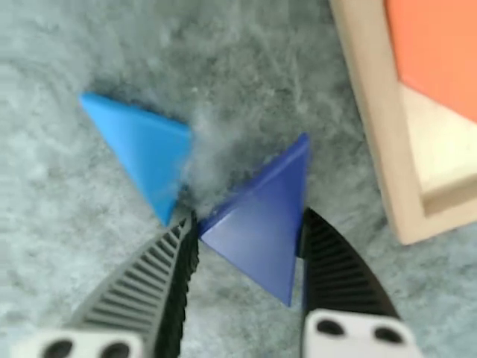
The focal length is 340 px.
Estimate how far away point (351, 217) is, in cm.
12.1
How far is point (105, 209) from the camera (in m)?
0.117
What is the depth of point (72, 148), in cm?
10.6
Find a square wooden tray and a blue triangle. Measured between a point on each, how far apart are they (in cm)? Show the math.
Square wooden tray: at (422, 145), depth ~ 10.8 cm
Blue triangle: at (150, 143), depth ~ 10.0 cm
Gap in the image plane ~ 8.5 cm
Depth gap = 10.8 - 10.0 = 0.8 cm
Distance = sqrt(gap in the image plane**2 + depth gap**2) = sqrt(8.5**2 + 0.8**2) = 8.5 cm
